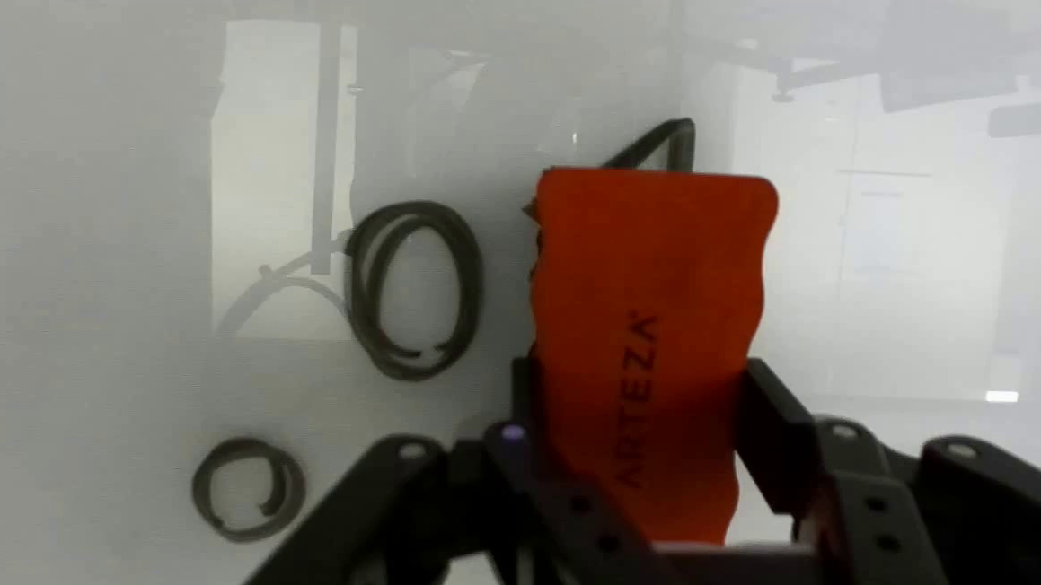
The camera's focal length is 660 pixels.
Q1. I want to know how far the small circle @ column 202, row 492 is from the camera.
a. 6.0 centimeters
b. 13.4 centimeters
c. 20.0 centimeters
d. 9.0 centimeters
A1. c

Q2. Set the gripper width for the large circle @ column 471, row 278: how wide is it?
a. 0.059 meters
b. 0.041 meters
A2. b

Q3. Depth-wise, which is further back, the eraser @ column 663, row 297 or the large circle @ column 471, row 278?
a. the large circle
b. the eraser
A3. a

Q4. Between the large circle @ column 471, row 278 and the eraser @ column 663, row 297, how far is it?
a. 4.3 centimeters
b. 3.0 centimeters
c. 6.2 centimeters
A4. c

